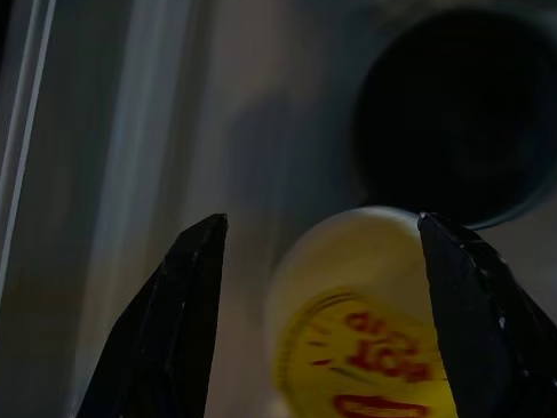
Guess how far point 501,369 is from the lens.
Maybe 7.0 centimetres.
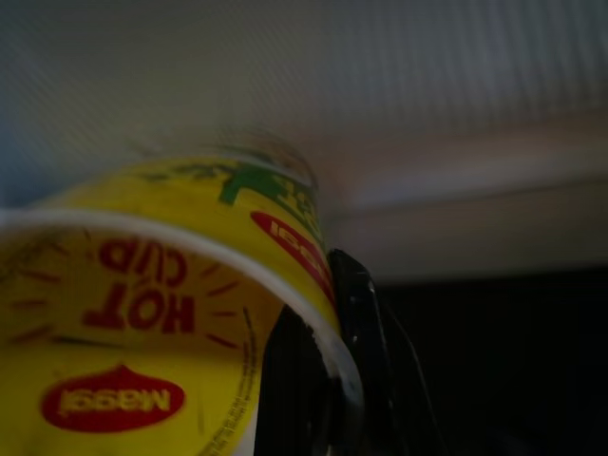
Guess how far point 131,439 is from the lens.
Maybe 9.6 centimetres.
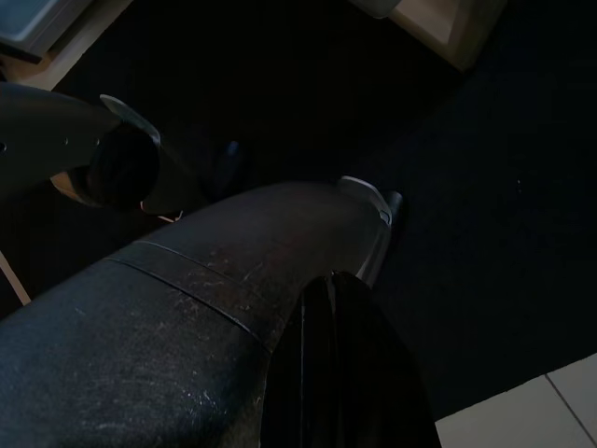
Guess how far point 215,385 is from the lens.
Maybe 8.7 centimetres.
